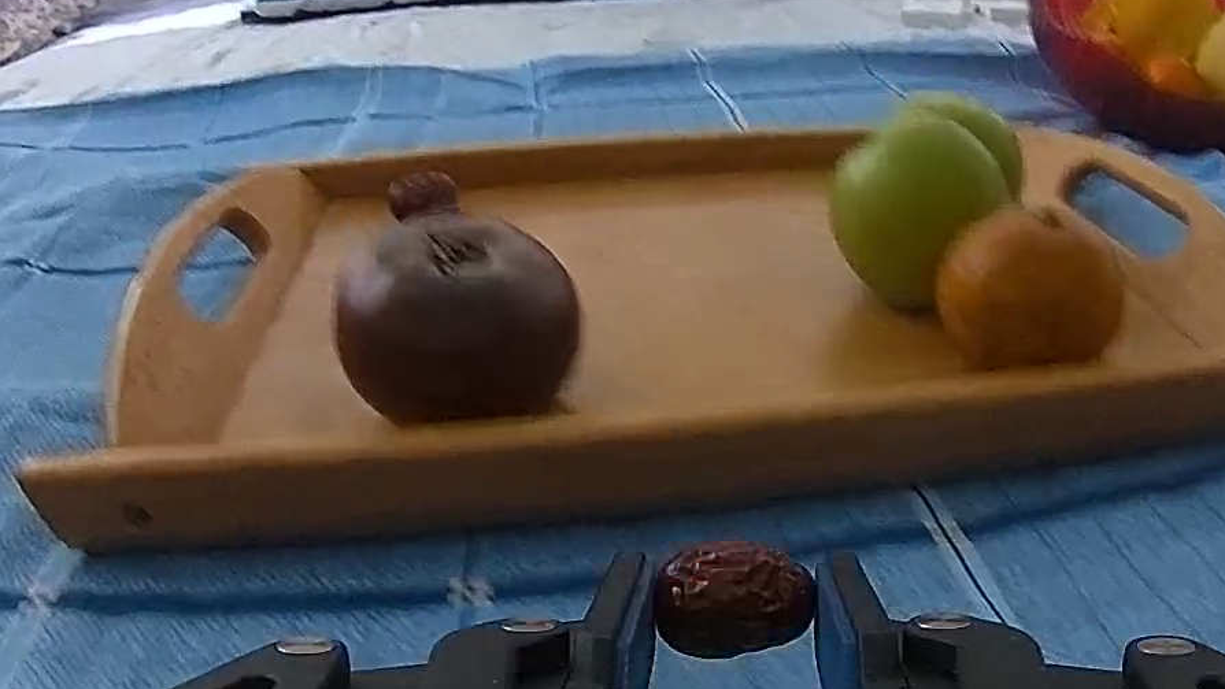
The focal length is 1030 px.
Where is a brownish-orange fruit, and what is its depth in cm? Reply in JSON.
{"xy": [1028, 286], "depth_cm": 26.3}
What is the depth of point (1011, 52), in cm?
68.9
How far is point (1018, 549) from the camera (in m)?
0.22
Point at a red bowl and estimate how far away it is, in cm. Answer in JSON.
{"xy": [1172, 113], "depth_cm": 53.2}
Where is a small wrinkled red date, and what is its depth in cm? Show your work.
Location: (733, 599)
Opposite edges: (734, 541), (734, 656)
Size in the image = 656 − 541 = 115 px
Actual size ≈ 1.7 cm
Depth = focal length × actual size / size in the image = 1030 × 1.7 / 115 = 15.2 cm
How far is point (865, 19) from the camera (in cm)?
93.5
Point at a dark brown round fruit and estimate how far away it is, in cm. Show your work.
Location: (455, 325)
Opposite edges: (335, 325), (578, 307)
Size in the image = √((578 − 335)² + (325 − 307)²) = 244 px
Actual size ≈ 6.1 cm
Depth = focal length × actual size / size in the image = 1030 × 6.1 / 244 = 25.8 cm
